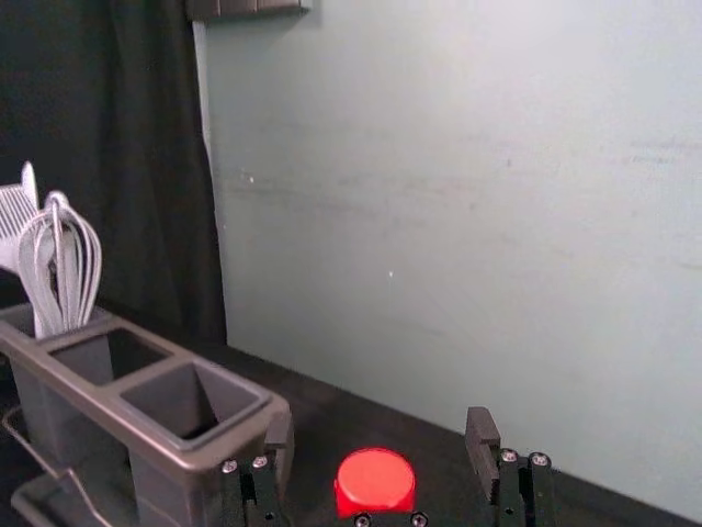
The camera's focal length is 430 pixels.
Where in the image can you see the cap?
(375,481)
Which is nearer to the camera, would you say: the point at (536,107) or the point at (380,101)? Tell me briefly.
Looks like the point at (536,107).
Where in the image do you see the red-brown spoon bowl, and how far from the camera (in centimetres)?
I don't see the red-brown spoon bowl anywhere in the frame.
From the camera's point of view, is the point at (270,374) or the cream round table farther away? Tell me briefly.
No cream round table in view, so I can't say.
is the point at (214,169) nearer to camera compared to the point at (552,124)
No
